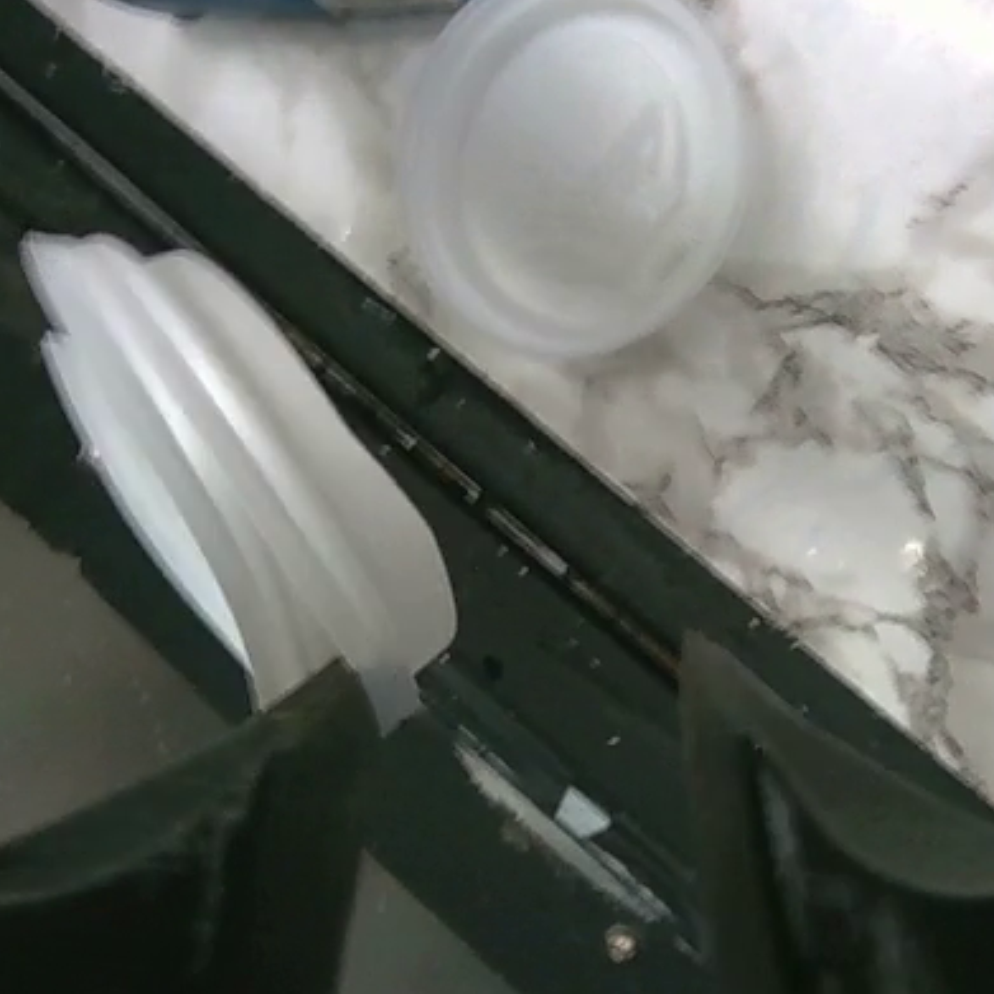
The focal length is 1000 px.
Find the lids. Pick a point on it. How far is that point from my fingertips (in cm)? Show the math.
Where the fingertips would meet: at (525, 663), depth ≈ 14.9 cm
Lids: at (232, 461), depth ≈ 12.9 cm
Forward = object depth − fingertip depth = 12.9 − 14.9 = -2.0 cm
Right of the fingertips ≈ -3.7 cm
Down from the fingertips ≈ -2.9 cm
Straight-line distance = √(forward² + right² + down²) = √((-2.0)² + (-3.7)² + (-2.9)²) = 5.1 cm
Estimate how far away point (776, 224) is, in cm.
24.4
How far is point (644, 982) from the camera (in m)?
0.31
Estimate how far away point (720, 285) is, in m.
0.25
